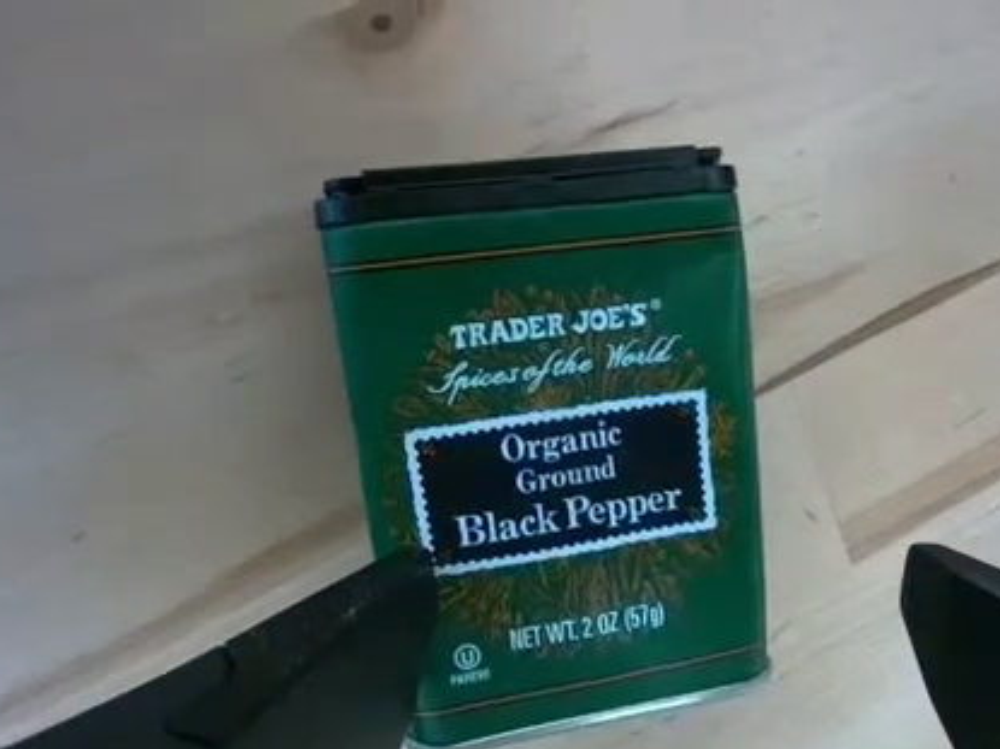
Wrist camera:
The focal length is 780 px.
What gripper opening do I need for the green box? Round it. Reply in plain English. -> roughly 0.05 m
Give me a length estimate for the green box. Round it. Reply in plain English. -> Maybe 0.08 m.
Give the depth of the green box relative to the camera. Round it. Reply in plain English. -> It's roughly 0.10 m from the lens.
